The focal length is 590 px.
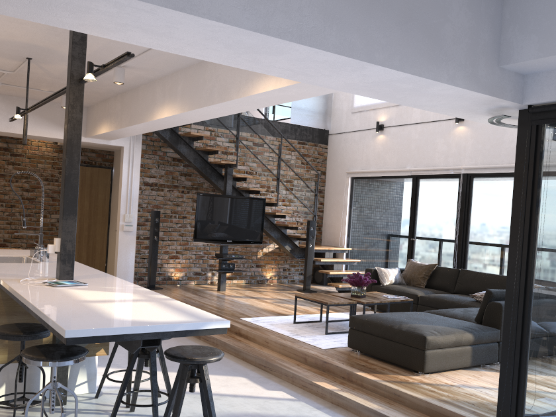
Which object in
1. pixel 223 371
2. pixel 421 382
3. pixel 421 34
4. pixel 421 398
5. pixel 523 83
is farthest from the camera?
pixel 223 371

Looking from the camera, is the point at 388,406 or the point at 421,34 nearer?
the point at 421,34

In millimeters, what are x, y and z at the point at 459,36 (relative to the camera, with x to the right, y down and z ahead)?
(1011, -958, 3277)

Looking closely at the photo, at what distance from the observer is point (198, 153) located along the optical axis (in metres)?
9.27

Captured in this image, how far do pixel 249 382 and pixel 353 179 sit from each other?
245 inches

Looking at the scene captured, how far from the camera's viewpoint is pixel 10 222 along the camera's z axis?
32.7 feet

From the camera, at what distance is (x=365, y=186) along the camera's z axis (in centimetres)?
1044

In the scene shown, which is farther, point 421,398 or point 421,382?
point 421,382

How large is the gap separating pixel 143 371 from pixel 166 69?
10.0 ft

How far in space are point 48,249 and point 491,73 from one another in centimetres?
316

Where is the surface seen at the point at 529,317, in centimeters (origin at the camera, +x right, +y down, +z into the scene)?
(159, 69, 365)

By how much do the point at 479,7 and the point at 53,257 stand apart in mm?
4450

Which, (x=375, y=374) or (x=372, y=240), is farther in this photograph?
(x=372, y=240)

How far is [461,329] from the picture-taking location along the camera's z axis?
16.8 ft

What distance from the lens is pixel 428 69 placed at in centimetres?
315

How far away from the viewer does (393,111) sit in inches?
389

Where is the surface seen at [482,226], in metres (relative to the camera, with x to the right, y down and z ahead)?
(2.93, 0.26, 8.30)

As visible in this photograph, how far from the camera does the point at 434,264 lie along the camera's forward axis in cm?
822

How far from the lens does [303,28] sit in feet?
8.86

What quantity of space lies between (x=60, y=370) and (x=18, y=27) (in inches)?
110

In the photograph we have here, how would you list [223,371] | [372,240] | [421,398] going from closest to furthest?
[421,398], [223,371], [372,240]

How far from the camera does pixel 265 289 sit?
9802 mm

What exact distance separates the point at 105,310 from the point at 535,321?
2.59 meters
